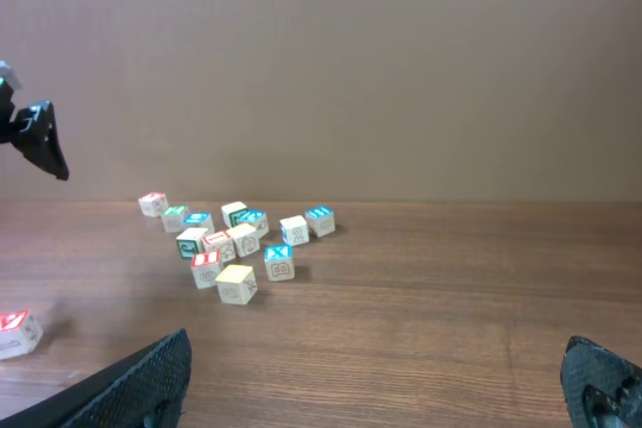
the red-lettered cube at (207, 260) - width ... 1.3 in
